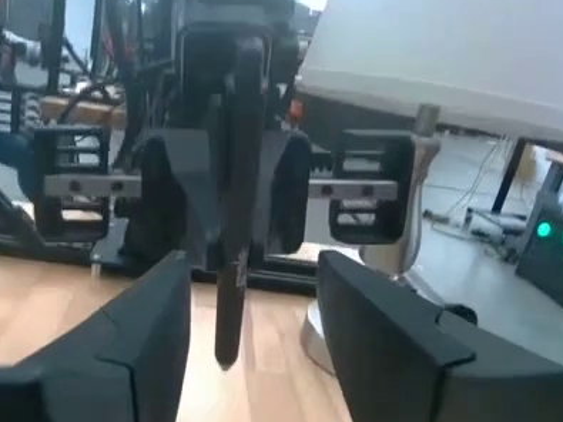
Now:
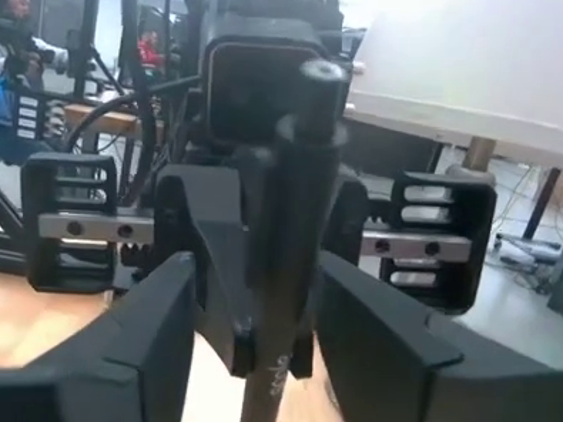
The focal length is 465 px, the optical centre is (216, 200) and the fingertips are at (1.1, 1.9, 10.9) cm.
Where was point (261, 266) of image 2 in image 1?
[222, 185]
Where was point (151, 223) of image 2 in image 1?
[139, 179]
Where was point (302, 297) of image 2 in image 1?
[253, 208]
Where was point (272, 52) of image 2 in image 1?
[232, 34]
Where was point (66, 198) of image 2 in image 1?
[65, 164]
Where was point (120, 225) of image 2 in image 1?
[113, 182]
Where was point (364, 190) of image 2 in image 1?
[307, 143]
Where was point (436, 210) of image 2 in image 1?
[372, 160]
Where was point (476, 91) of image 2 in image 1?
[416, 65]
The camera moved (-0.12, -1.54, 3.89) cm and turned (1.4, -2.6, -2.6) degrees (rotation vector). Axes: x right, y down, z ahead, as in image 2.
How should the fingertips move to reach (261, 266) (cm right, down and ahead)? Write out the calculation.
Match in image 1: (222, 185)
Lens distortion: small
With the camera's turn undone = (222, 185) rotated by (-1.4, 2.6, 2.6) degrees = (244, 197)
Parallax in y = 197 - 266 = -69 px
Pixels from centre = 197 - 200 = -3 px
Depth = (focal length * move down - pixels from centre * move ahead) / parallax = (465 * (-1.54) - (-3) * 3.89) / (-69) = (-716.1 - (-11.67)) / (-69) = -704.43 / (-69) = 10.2 cm
Right of the camera = (x - centre x) * depth / focal length = (261 - 216) * 10.2 / 465 = 1.0 cm
Down from the camera = (y - centre y) * depth / focal length = (266 - 200) * 10.2 / 465 = 1.4 cm
Offset = (right, down, depth) - fingertips = (1.0, 1.4, 10.2) - (1.1, 1.9, 10.9) = (-0.1, -0.5, -0.7) cm
Between the fingers? yes
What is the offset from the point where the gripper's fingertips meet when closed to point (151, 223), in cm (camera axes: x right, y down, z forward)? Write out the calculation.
Match in image 1: (139, 179)
Lens distortion: small
With the camera's turn undone = (139, 179) rotated by (-1.4, 2.6, 2.6) degrees = (161, 188)
Parallax in y = 188 - 223 = -35 px
Pixels from centre = 188 - 200 = -12 px
Depth = (focal length * move down - pixels from centre * move ahead) / parallax = (465 * (-1.54) - (-12) * 3.89) / (-35) = (-716.1 - (-46.68)) / (-35) = -669.42 / (-35) = 19.1 cm
Right of the camera = (x - centre x) * depth / focal length = (151 - 216) * 19.1 / 465 = -2.7 cm
Down from the camera = (y - centre y) * depth / focal length = (223 - 200) * 19.1 / 465 = 0.9 cm
Offset = (right, down, depth) - fingertips = (-2.7, 0.9, 19.1) - (1.1, 1.9, 10.9) = (-3.8, -1.0, 8.2) cm
Between the fingers? no
